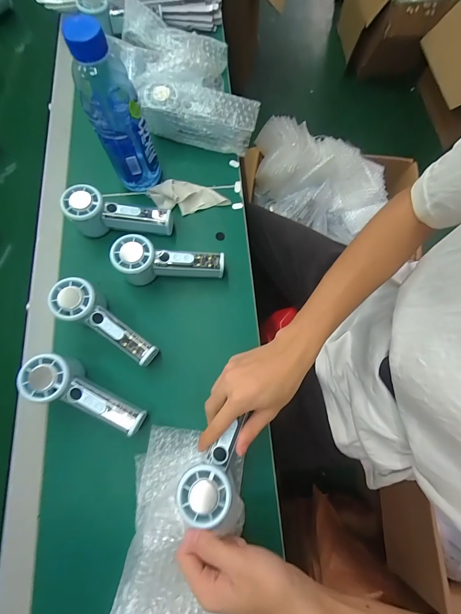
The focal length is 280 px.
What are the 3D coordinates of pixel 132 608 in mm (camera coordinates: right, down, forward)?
(-102, 314, 288)

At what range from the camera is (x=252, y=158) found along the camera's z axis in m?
0.955

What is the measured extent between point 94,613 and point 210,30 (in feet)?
3.262

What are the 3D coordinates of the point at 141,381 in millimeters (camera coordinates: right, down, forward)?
(-125, 105, 389)

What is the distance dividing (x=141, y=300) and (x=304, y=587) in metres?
0.373

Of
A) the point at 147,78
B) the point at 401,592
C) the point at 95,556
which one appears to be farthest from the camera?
the point at 401,592

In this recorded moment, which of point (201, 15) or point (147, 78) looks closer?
point (147, 78)

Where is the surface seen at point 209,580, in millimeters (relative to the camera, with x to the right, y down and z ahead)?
(-20, 254, 258)

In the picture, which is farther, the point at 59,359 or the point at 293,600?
the point at 59,359

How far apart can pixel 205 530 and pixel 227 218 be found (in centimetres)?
41.6

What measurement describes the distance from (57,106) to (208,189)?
13.85 inches

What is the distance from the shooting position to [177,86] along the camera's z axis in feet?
1.454

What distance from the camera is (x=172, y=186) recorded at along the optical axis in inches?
17.60

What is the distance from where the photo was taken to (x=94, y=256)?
0.438 meters

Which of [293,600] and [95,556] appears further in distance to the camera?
[95,556]

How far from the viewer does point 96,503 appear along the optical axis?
17.57 inches

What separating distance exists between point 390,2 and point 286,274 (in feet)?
4.786

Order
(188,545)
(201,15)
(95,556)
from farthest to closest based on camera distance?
(201,15), (95,556), (188,545)

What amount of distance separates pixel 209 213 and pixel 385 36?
1521 millimetres

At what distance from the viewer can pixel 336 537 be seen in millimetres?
758

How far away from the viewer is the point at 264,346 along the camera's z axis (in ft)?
1.143

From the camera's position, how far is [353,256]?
1.155ft

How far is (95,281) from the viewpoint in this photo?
429 mm
